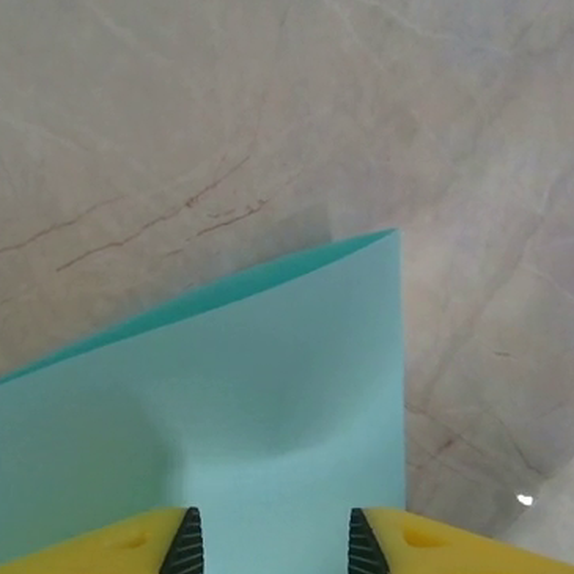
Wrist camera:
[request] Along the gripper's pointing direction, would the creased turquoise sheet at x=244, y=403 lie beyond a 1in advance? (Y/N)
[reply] N
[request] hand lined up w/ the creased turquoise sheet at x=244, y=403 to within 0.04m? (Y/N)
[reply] Y
